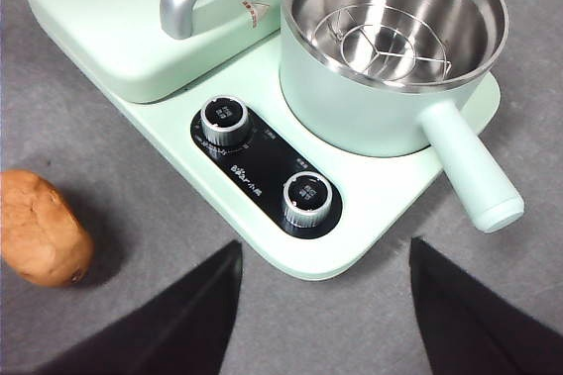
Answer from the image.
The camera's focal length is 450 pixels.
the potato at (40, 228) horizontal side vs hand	left
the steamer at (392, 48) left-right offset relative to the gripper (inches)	2.1 to the right
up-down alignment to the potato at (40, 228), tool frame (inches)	3.3 down
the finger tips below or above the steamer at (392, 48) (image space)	below
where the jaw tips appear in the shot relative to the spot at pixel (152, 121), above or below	below
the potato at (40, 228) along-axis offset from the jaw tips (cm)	15.1
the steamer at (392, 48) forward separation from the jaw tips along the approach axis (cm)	26.7
